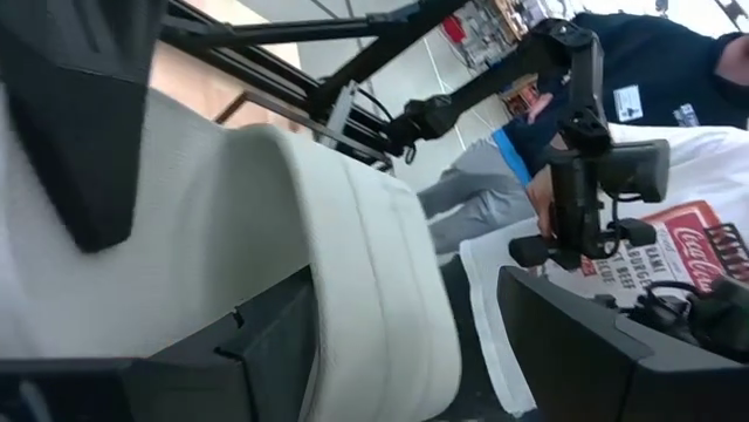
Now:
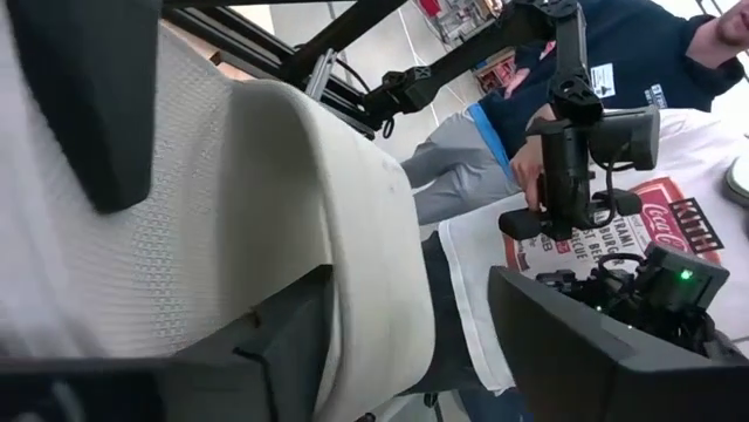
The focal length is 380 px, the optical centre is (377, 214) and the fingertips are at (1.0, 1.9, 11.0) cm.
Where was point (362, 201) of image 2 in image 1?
[349, 219]
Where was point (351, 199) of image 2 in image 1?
[335, 219]
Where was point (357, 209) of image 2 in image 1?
[342, 226]
